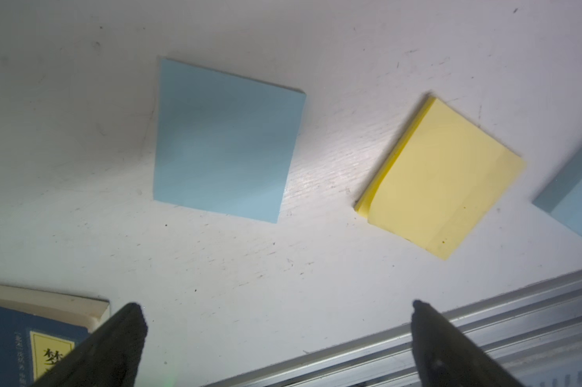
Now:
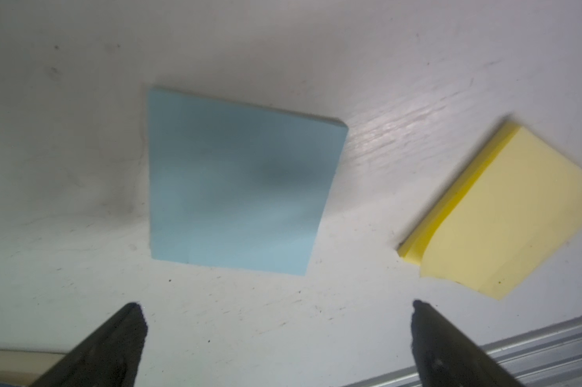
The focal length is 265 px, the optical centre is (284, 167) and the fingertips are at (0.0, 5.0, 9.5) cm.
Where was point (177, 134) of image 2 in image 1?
[179, 96]
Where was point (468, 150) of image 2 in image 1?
[402, 120]
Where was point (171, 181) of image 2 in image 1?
[173, 135]
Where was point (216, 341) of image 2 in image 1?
[202, 291]
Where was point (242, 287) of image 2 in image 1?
[225, 235]
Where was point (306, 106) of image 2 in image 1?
[276, 78]
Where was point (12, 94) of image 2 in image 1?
[64, 60]
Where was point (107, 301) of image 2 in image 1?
[112, 243]
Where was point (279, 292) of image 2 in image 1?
[256, 243]
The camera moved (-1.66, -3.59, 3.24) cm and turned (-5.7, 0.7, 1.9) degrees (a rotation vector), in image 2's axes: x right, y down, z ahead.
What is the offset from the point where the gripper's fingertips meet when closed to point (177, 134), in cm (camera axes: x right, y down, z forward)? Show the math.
Match in image 1: (179, 96)
Lens distortion: small, but non-square pixels can throw off triangulation
Estimated depth ≈ 10.6 cm
Right of the camera = (x - centre x) · depth / focal length = (177 - 284) · 10.6 / 265 = -4.3 cm
Down from the camera = (y - centre y) · depth / focal length = (134 - 167) · 10.6 / 265 = -1.3 cm
From the fingertips = (right, down, depth) - fingertips = (-4.3, -1.3, 10.6) - (0.0, 5.0, 9.5) = (-4.3, -6.3, 1.1) cm
Between the fingers? no
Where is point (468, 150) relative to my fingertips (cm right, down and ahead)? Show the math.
Match in image 1: (402, 120)
Lens distortion: small
Corrected for the turn = (402, 120) rotated by (5.7, -0.7, -1.9) degrees = (399, 89)
Disparity in x = 399 - 468 = -69 px
Pixels from centre = 399 - 284 = 115 px
Depth = (focal length · move right - pixels from centre · move ahead) / disparity = (265 · (-1.66) - 115 · 3.24) / (-69) = (-439.9 - 372.6) / (-69) = -812.5 / (-69) = 11.8 cm
Right of the camera = (x - centre x) · depth / focal length = (468 - 284) · 11.8 / 265 = 8.2 cm
Down from the camera = (y - centre y) · depth / focal length = (150 - 167) · 11.8 / 265 = -0.8 cm
From the fingertips = (right, down, depth) - fingertips = (8.2, -0.8, 11.8) - (0.0, 5.0, 9.5) = (8.2, -5.8, 2.3) cm
Between the fingers? no
